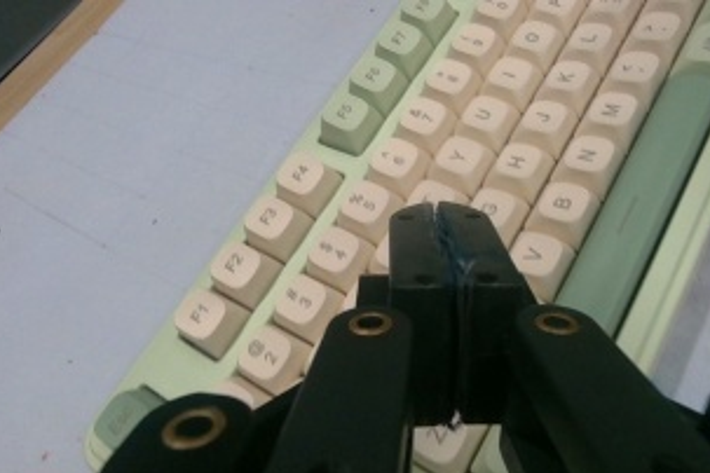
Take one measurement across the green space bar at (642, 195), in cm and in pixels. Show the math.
True size ≈ 1.7 cm
Edges: (616, 182), (671, 210)
Size in pixels = sqrt((671 - 616)^2 + (210 - 182)^2) = 62 px
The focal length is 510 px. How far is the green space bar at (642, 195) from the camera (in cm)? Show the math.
Depth = focal length * true size / size in pixels = 510 * 1.7 / 62 = 14.0 cm
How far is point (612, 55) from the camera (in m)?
0.175
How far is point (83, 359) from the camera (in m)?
0.215
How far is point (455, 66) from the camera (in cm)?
18.0
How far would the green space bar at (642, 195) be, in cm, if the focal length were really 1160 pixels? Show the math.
Depth = focal length * true size / size in pixels = 1160 * 1.7 / 62 = 31.8 cm
